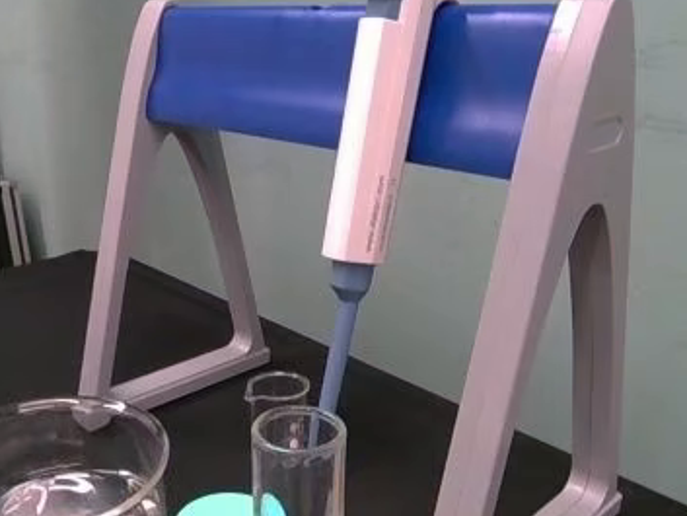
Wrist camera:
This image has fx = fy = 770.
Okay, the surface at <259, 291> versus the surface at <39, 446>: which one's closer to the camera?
the surface at <39, 446>
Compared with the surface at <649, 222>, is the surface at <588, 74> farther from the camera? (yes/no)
no
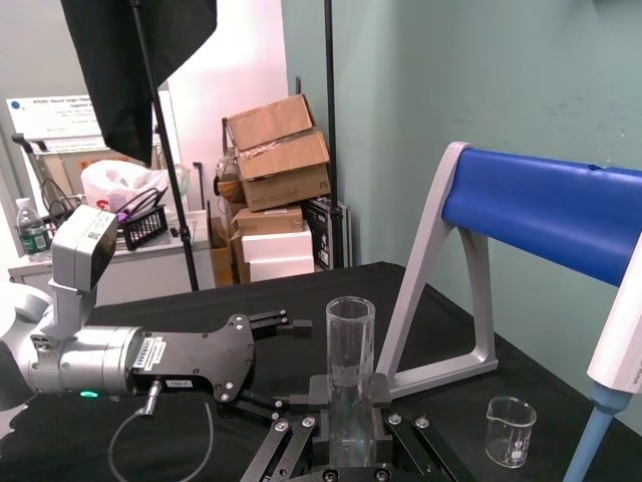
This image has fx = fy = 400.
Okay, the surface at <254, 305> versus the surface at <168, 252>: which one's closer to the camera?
the surface at <254, 305>
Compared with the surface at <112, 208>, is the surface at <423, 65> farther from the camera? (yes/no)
no
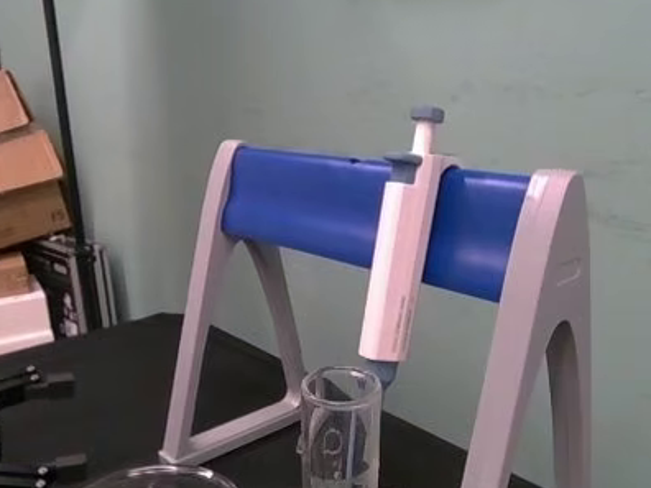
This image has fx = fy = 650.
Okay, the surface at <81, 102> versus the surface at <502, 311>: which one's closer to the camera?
the surface at <502, 311>
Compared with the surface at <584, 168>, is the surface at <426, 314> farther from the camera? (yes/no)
yes
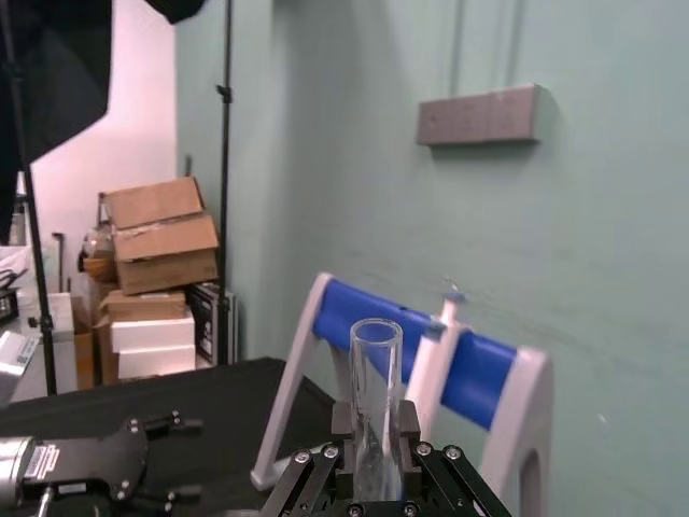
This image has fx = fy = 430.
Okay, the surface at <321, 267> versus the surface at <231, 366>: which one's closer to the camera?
the surface at <231, 366>
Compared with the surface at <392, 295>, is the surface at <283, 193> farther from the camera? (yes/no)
yes
